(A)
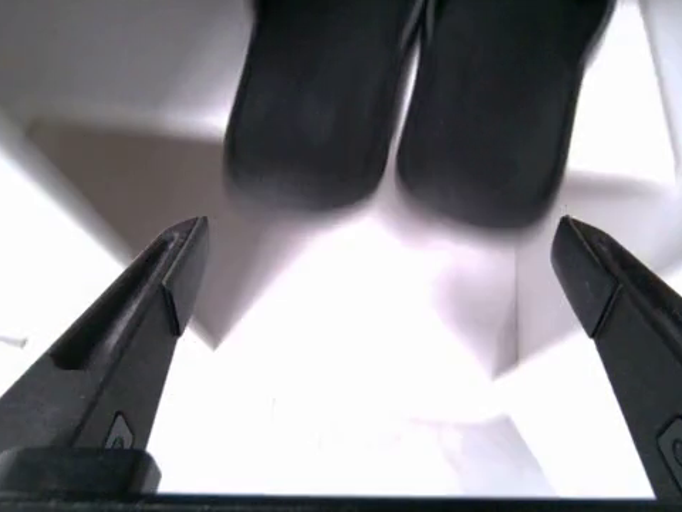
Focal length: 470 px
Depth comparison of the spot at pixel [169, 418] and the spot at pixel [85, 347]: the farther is the spot at pixel [169, 418].
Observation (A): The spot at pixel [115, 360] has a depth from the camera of 7.5 centimetres.
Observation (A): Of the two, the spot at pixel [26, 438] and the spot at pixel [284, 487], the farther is the spot at pixel [284, 487].
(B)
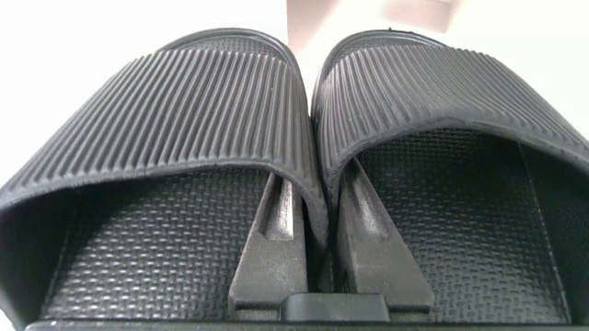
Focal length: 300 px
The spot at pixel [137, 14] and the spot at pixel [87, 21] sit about 7.3 centimetres from each other.
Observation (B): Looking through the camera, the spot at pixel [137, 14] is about 32.7 centimetres away.
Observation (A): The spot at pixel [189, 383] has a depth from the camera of 37.0 centimetres.
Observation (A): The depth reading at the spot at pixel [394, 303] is 38.0 centimetres.
